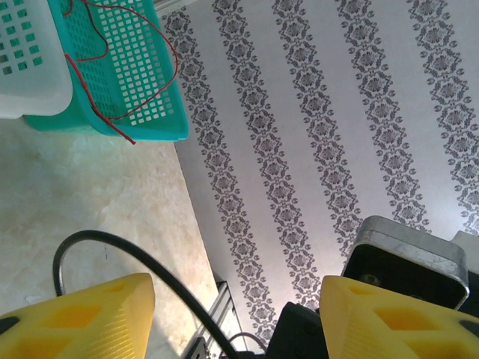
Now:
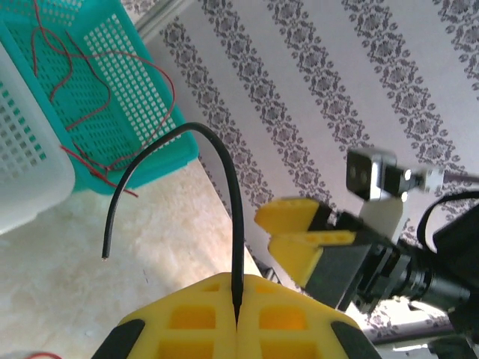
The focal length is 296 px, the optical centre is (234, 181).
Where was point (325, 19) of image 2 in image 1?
[327, 45]
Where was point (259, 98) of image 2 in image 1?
[249, 104]
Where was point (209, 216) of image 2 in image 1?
[177, 210]
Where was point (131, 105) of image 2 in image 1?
[126, 68]
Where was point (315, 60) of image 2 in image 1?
[311, 80]
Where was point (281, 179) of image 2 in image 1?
[255, 189]
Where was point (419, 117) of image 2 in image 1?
[394, 152]
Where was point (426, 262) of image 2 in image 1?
moved
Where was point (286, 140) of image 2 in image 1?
[267, 151]
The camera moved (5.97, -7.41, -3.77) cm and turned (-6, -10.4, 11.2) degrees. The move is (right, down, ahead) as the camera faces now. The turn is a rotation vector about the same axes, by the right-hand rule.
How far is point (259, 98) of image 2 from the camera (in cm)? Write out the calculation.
Same point in image 1: (249, 104)
Lens distortion: small
Corrected for the turn = (249, 104) rotated by (6, 10.4, -11.2) degrees = (286, 61)
Parallax in y = 61 - 98 = -37 px
Pixels from centre = 61 - 181 = -120 px
Depth = (focal length × move down - pixels from centre × move ahead) / parallax = (296 × (-7.41) - (-120) × (-3.77)) / (-37) = (-2193.36 - 452.4) / (-37) = -2645.76 / (-37) = 71.5 cm
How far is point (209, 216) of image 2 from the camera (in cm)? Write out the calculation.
Same point in image 1: (177, 210)
Lens distortion: small
Corrected for the turn = (177, 210) rotated by (6, 10.4, -11.2) degrees = (235, 184)
Parallax in y = 184 - 216 = -32 px
Pixels from centre = 184 - 181 = 3 px
Depth = (focal length × move down - pixels from centre × move ahead) / parallax = (296 × (-7.41) - 3 × (-3.77)) / (-32) = (-2193.36 - (-11.31)) / (-32) = -2182.05 / (-32) = 68.2 cm
